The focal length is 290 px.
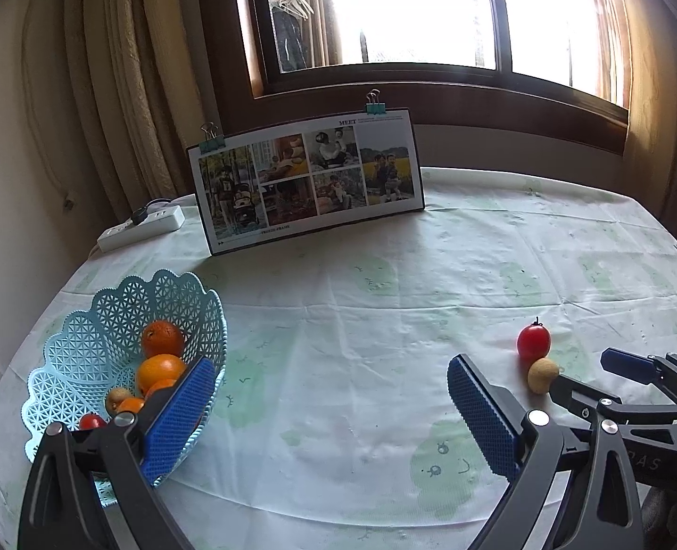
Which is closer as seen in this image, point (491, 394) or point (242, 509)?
point (491, 394)

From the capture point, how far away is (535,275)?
257mm

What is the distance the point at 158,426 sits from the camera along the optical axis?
6.2 centimetres

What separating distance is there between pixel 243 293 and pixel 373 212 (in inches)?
7.68

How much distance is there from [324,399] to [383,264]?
15.8 cm

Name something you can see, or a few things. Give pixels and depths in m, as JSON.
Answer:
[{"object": "blue lattice plastic basket", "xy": [96, 345], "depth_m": 0.205}]

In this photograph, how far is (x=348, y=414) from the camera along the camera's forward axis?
0.175 metres

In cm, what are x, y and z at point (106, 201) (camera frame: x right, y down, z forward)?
(-70.7, -22.7, 65.3)

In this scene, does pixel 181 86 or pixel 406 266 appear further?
pixel 181 86

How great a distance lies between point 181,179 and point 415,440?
2.612ft

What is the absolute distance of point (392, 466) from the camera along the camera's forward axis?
0.469 feet

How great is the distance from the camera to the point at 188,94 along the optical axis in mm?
563

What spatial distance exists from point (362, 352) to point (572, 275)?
0.253m

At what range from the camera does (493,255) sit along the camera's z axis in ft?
0.953

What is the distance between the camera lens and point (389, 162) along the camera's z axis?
35.4 centimetres

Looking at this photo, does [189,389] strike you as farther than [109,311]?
No

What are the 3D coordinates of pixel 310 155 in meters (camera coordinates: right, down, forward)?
(-0.033, -0.146, 0.332)

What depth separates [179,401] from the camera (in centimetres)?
7.7
